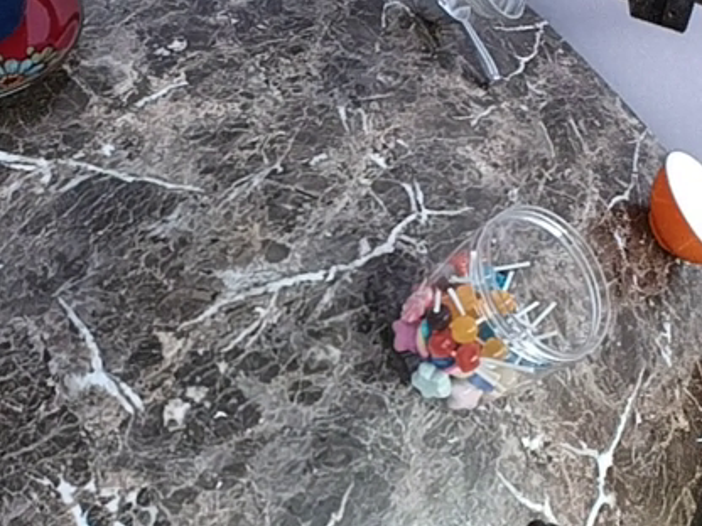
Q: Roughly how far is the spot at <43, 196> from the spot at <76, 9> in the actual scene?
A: 143 mm.
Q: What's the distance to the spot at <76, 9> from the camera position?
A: 332 mm.
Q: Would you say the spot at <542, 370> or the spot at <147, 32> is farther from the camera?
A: The spot at <147, 32>.
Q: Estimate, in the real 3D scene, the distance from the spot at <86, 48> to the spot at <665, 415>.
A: 516 mm.
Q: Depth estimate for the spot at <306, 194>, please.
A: 362 mm.
